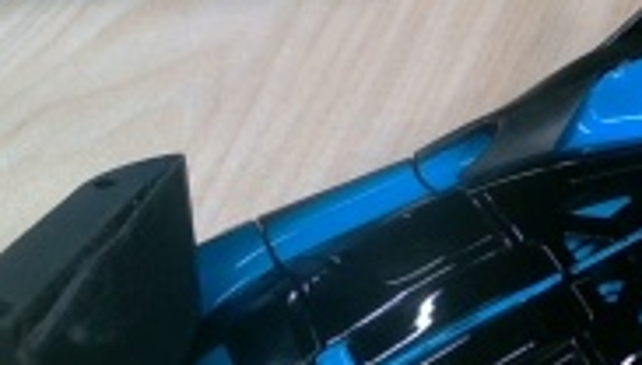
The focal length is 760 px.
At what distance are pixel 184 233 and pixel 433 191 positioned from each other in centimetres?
3.5

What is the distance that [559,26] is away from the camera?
0.155 metres

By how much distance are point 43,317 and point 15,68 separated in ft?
0.342

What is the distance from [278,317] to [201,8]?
88 mm

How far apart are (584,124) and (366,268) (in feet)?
0.133

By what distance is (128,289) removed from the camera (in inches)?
3.06

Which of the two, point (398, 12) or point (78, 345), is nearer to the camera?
point (78, 345)

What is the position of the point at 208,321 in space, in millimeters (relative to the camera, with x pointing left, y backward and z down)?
(13, -98, 17)

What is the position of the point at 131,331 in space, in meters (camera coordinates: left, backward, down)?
(0.018, -0.078, 0.015)

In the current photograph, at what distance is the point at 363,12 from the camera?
0.526ft

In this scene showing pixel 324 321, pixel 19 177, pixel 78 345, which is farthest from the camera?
pixel 19 177

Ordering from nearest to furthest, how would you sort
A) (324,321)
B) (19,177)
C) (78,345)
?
(78,345)
(324,321)
(19,177)

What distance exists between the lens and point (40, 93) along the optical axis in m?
0.155

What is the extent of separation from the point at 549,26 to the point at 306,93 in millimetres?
53

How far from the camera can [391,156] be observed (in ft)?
0.464

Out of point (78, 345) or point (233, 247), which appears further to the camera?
point (233, 247)

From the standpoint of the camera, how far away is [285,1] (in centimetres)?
16.3

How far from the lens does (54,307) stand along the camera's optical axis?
0.223ft

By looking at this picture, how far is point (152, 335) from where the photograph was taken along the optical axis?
3.25 inches

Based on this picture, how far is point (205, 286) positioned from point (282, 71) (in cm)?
6.2

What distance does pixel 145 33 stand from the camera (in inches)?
6.33

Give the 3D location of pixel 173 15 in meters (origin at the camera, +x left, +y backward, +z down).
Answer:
(0.030, -0.163, -0.035)
